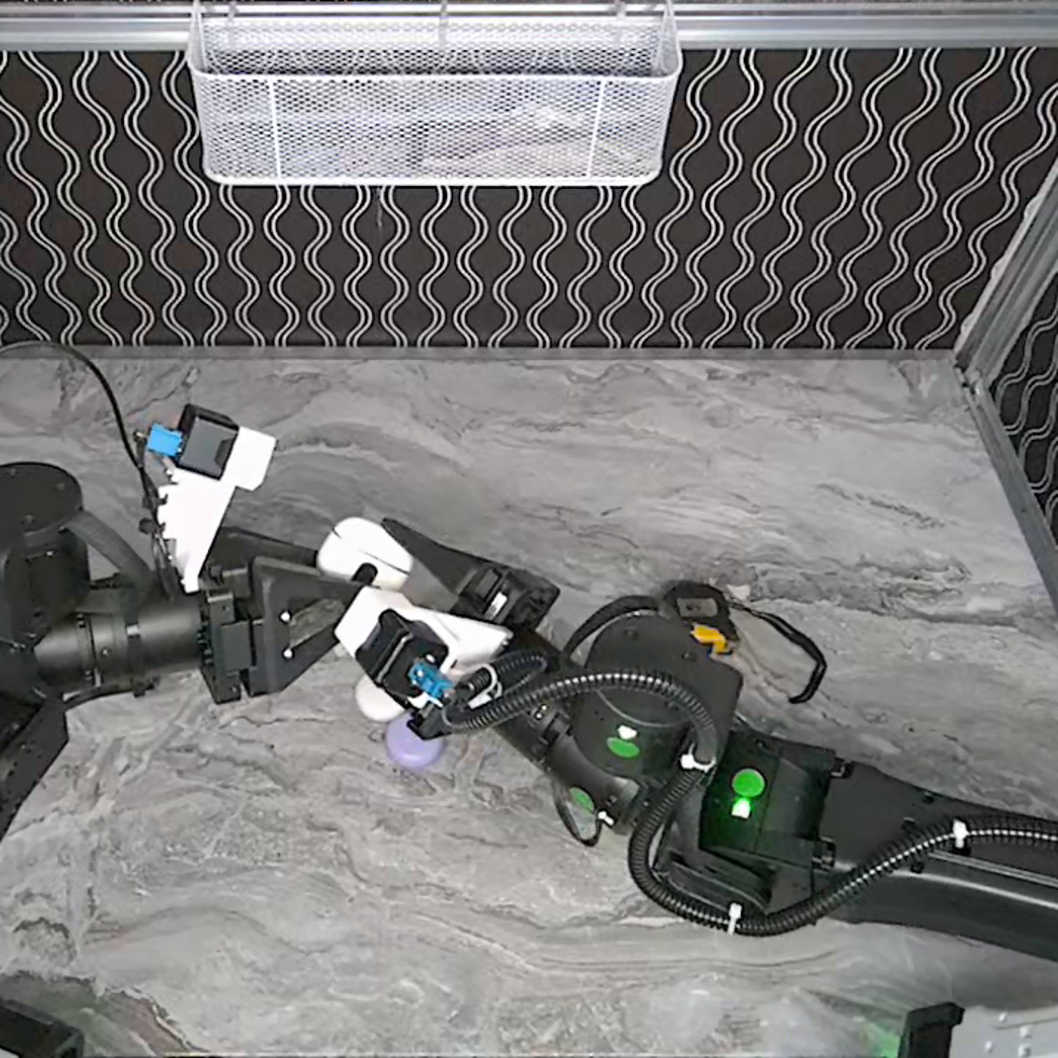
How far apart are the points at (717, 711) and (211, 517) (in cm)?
26.8
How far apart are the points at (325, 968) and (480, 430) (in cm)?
55.3
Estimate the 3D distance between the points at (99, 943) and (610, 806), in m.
0.485
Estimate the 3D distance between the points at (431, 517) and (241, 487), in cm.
53.4
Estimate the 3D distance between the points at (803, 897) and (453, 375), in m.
0.781
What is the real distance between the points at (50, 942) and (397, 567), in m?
0.456
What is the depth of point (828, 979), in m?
0.826
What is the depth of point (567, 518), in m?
1.093
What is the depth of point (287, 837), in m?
0.891
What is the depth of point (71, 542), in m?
0.520
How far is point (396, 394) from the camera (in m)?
1.193
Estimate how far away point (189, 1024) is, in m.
0.806
